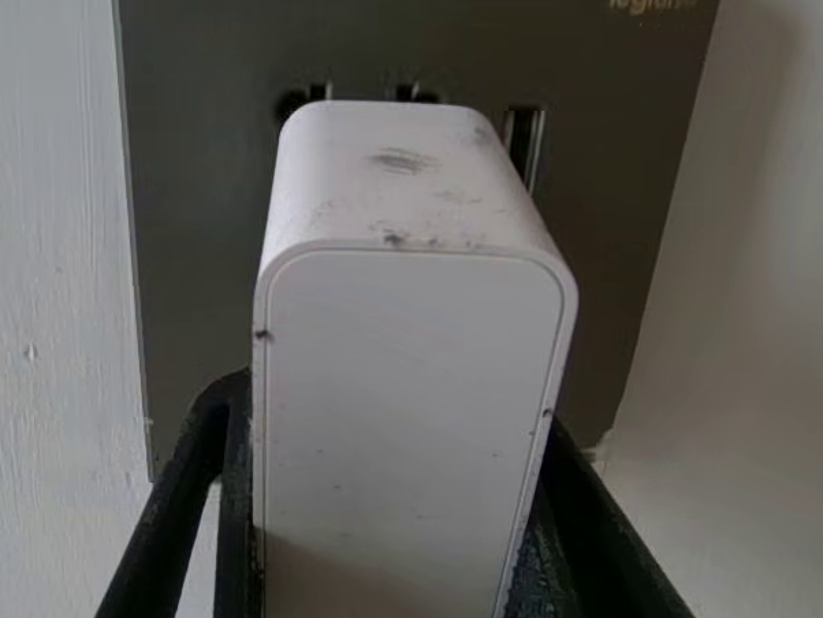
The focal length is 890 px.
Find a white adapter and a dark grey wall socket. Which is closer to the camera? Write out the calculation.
White adapter: at (414, 293), depth ≈ 8.3 cm
Dark grey wall socket: at (547, 36), depth ≈ 13.0 cm
Comparison: 8.3 < 13.0
Answer: white adapter
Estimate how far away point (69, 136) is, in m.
0.142
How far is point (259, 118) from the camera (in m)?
0.133
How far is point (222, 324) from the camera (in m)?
0.151
